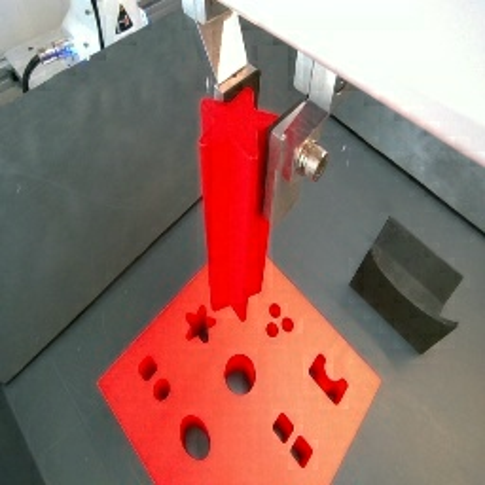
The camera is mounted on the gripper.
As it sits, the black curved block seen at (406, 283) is 6.4 cm tall.
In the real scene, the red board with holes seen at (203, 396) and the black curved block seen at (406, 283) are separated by 33.3 cm, point to point.
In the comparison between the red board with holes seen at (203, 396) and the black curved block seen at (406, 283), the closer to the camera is the red board with holes.
